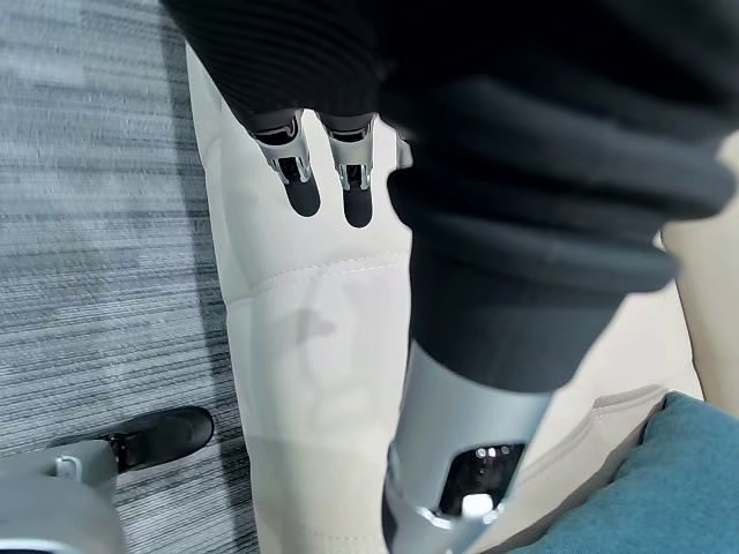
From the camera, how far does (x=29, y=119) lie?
0.551 m

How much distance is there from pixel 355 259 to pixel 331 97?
0.749 ft

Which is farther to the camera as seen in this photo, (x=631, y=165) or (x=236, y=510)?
(x=236, y=510)

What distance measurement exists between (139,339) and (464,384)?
0.645 metres

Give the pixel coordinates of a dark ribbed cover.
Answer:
[554, 172]

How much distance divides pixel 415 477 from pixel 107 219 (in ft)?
2.262

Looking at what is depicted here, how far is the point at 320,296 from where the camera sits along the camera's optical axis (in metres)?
0.294

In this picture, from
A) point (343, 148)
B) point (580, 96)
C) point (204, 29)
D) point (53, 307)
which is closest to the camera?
point (580, 96)

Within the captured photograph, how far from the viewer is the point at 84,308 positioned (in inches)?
21.61

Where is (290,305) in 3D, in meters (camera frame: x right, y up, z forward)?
(-0.070, -0.006, 0.291)

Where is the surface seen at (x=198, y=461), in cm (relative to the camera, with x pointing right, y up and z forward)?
(-28.8, -26.2, 58.2)

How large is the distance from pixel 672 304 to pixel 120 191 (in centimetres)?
92.2

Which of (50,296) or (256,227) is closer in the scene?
(256,227)

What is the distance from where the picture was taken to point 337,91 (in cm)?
8.0

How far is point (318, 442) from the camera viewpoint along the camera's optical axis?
0.910 feet

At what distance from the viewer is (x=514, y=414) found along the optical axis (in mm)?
61

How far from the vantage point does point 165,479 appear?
559 millimetres

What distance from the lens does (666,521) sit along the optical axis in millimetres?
288
